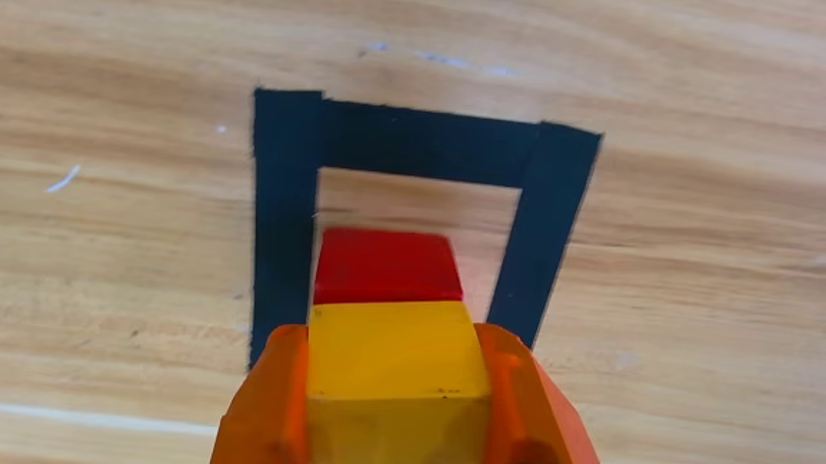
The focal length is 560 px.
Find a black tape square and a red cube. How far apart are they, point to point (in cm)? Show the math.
Black tape square: pixel (426, 143), depth ≈ 16.7 cm
Red cube: pixel (386, 266), depth ≈ 15.7 cm
Gap in the image plane ≈ 3.9 cm
Depth gap = 16.7 - 15.7 = 1.0 cm
Distance = √(gap in the image plane² + depth gap²) = √(3.9² + 1.0²) = 4.0 cm
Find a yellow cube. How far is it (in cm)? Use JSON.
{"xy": [397, 364], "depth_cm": 12.5}
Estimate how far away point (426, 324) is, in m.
0.135
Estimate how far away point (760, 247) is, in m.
0.182
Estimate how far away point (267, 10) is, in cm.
14.9
